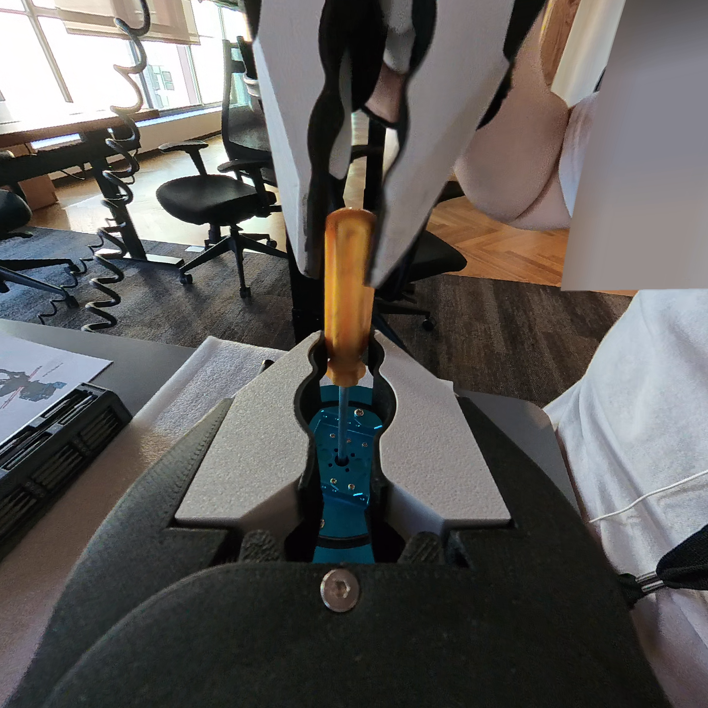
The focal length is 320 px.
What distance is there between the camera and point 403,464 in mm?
74

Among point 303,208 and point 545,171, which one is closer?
point 303,208

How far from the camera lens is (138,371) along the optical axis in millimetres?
338

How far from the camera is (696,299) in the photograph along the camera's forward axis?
22.1 cm

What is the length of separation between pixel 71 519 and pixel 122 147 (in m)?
1.774

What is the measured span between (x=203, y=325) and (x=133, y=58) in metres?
4.393

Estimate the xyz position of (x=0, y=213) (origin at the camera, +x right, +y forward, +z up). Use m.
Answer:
(-1.457, 1.338, 0.571)

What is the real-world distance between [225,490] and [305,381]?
0.133ft

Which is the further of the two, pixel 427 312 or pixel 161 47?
pixel 161 47

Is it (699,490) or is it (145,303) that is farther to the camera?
(145,303)

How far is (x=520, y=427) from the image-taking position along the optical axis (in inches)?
11.66

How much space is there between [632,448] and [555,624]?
0.263m

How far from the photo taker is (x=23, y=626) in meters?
0.177

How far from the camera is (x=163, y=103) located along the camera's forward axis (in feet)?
14.998

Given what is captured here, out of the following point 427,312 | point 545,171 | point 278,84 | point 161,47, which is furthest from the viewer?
point 161,47

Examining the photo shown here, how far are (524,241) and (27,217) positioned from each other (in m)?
2.880

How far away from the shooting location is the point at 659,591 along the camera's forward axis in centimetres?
20.1

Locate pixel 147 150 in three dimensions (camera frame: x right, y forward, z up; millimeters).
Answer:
(-2558, 4061, 2491)

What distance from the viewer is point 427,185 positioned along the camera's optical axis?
9.3 centimetres

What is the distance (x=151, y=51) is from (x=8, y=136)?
471.8cm

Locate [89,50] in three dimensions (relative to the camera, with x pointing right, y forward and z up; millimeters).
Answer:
(-2758, 3452, 3140)

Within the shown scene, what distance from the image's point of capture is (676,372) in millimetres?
226

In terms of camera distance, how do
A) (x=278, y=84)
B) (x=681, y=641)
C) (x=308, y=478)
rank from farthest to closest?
(x=681, y=641) > (x=278, y=84) > (x=308, y=478)
